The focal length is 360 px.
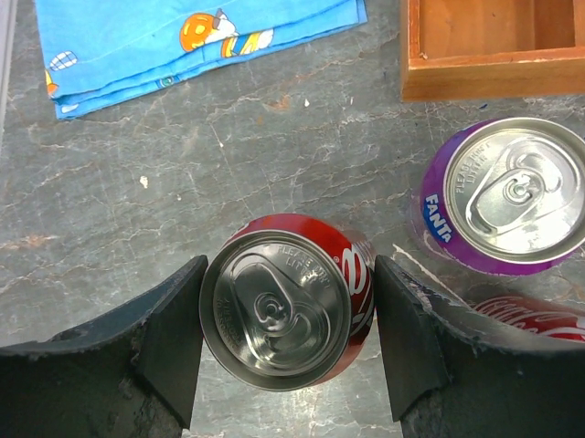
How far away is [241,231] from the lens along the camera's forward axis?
12.4 centimetres

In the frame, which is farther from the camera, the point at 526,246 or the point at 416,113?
the point at 416,113

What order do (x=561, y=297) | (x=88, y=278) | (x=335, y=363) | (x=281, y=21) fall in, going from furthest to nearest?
(x=88, y=278)
(x=281, y=21)
(x=561, y=297)
(x=335, y=363)

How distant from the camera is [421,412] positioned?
8.8 centimetres

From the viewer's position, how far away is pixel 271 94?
0.893ft

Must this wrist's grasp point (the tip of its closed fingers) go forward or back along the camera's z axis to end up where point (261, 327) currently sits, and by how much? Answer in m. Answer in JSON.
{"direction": "back", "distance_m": 0.029}

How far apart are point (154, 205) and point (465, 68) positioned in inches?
9.35

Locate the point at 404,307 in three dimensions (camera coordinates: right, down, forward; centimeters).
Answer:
(3.0, 2.6, 10.1)

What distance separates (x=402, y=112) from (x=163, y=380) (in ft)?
0.744

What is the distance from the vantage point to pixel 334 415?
0.243m

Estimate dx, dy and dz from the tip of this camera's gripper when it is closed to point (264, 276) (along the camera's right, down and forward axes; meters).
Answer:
(-0.009, 0.000, -0.031)

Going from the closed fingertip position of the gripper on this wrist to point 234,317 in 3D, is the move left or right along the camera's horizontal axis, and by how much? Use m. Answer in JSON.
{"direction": "left", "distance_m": 0.020}

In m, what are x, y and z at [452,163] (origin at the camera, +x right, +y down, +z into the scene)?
(0.059, -0.021, 0.136)

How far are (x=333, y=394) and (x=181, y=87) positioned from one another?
0.261m

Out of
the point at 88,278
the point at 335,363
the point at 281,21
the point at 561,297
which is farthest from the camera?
the point at 88,278

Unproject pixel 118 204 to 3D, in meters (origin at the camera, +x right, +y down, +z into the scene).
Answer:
(-0.147, -0.011, 0.290)

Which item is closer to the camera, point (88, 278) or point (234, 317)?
point (234, 317)

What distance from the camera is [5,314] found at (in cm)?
30.3

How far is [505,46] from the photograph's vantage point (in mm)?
239

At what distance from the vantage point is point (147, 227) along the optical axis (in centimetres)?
28.3

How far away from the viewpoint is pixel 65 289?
0.962 ft

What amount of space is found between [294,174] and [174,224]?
0.337 feet

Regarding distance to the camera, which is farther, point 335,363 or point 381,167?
point 381,167

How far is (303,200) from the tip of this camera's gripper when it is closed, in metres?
0.116

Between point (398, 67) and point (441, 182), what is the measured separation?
0.500ft

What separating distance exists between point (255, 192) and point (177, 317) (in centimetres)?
17.4

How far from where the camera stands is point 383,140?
253mm
